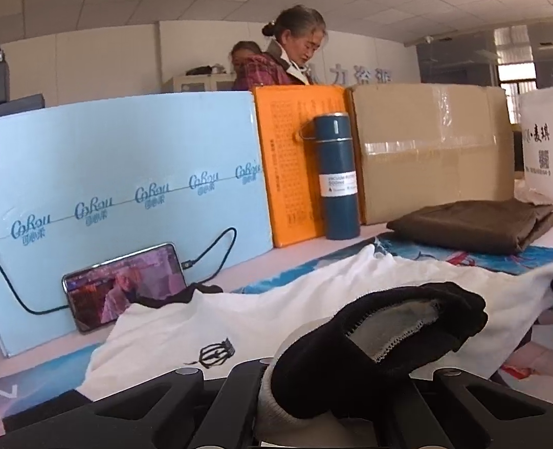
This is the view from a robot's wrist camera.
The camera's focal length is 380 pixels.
By my estimate, pixel (51, 372) is 32.7 centimeters from the camera.
Pixel (441, 87) sits 73.6 centimeters from the camera.
Comparing pixel (193, 250) with pixel (337, 59), the object at greater depth is pixel (337, 59).
By my estimate, pixel (511, 38) is 438.5 centimeters from the camera.
